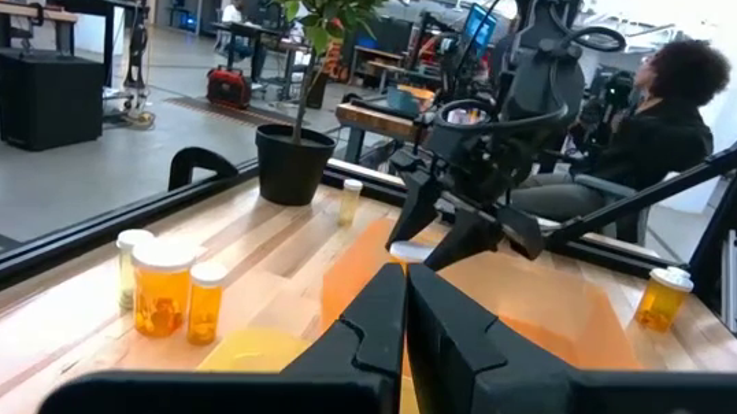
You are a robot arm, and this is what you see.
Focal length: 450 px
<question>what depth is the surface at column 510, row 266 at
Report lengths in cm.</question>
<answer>about 49 cm</answer>
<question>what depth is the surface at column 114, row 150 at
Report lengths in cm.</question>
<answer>about 317 cm</answer>
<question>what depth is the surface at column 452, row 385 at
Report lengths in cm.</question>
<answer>about 7 cm</answer>
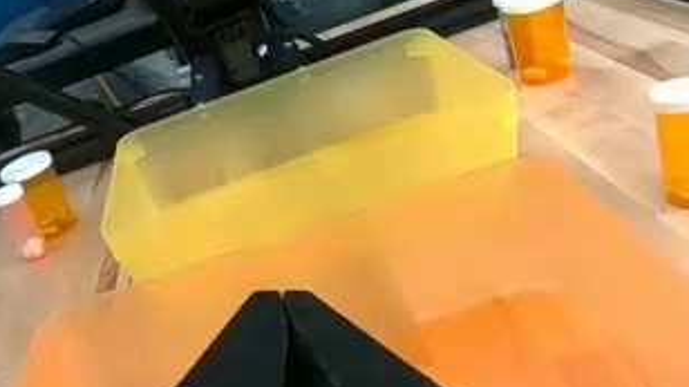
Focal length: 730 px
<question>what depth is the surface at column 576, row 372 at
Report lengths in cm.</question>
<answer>about 32 cm</answer>
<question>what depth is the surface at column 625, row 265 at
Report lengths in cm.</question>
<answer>about 38 cm</answer>
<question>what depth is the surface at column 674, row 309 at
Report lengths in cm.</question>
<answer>about 34 cm</answer>
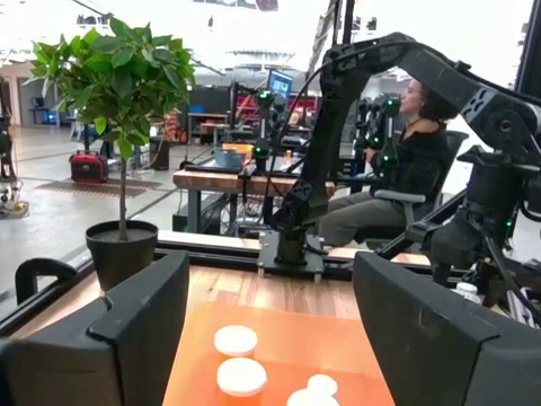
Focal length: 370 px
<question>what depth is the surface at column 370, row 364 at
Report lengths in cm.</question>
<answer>about 47 cm</answer>
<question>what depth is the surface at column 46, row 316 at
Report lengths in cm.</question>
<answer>about 52 cm</answer>
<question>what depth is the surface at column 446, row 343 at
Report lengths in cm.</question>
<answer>about 7 cm</answer>
